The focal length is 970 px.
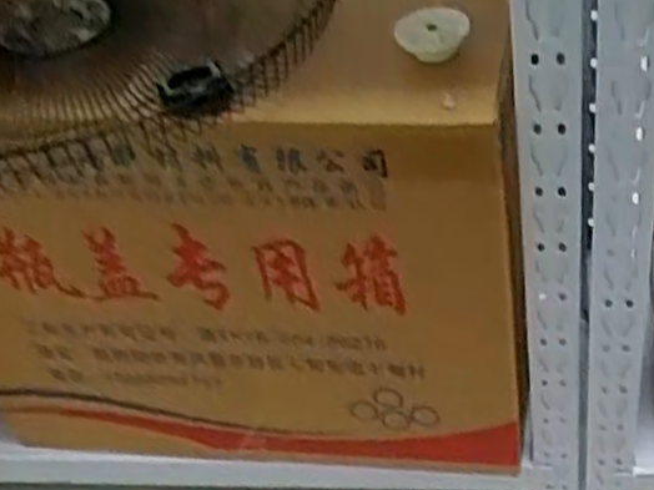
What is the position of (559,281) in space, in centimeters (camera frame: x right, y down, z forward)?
(20.5, 3.1, 84.3)

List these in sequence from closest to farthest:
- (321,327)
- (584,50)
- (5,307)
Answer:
(584,50) < (321,327) < (5,307)

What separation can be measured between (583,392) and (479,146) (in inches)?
12.92

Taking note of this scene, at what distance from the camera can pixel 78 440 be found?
46.49 inches

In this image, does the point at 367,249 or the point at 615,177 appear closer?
the point at 615,177

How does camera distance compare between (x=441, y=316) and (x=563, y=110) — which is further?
(x=441, y=316)

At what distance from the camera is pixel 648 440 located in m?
0.99

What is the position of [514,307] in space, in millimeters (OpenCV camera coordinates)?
(173, 57, 888)

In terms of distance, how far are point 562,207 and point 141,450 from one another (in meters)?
0.62

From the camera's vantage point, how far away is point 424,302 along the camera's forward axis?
89.7cm

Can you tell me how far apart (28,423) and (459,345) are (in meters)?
0.54

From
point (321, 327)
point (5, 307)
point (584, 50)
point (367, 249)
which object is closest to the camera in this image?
point (584, 50)

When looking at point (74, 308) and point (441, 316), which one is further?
point (74, 308)

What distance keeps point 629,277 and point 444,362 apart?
217 mm

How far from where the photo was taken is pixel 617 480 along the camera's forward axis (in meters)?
1.02

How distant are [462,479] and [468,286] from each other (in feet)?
0.99

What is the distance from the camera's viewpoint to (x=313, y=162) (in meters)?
0.81

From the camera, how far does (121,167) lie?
869mm

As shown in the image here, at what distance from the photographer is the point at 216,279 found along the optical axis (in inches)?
37.33

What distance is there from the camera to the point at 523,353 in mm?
930

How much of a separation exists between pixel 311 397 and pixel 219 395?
0.344 feet

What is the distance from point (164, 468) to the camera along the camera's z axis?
1.18 meters

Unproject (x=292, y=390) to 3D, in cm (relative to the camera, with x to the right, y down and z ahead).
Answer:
(-3.5, 15.3, 102.9)
